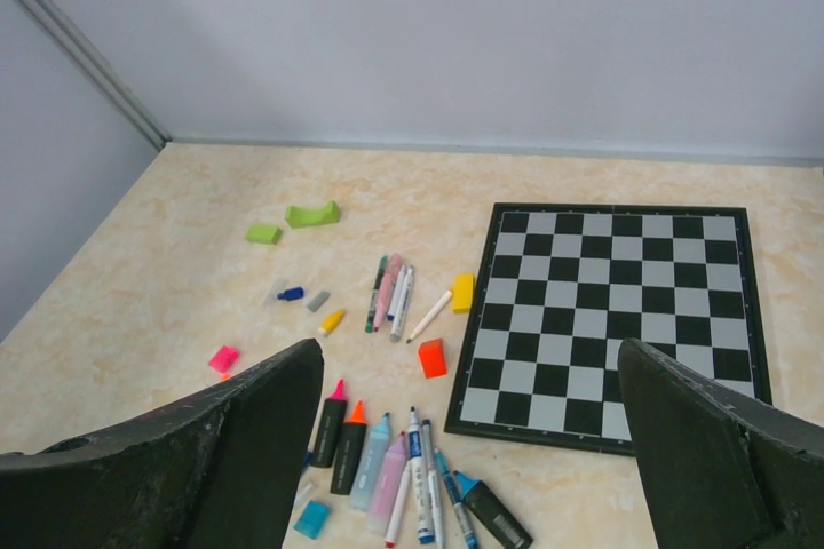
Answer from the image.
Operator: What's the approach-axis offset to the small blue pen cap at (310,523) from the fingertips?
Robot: 51 millimeters.
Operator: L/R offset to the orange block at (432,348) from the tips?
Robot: Left 56 millimeters.
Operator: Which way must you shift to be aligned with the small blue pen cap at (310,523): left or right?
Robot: Left.
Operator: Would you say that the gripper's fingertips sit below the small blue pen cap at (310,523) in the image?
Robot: No.
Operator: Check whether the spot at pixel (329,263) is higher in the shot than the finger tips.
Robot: Yes.
